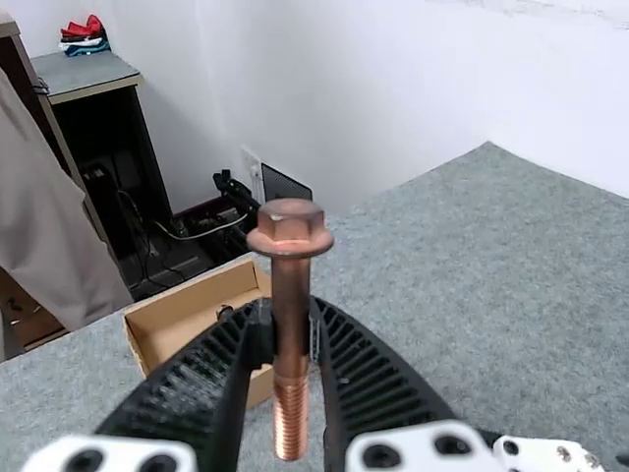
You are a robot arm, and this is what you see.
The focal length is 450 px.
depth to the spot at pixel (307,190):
54.2in
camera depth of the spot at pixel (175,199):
75.1in
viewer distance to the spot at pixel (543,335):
17.1in
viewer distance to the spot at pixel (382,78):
36.3in
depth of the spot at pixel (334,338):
4.4in
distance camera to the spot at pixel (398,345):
18.0in
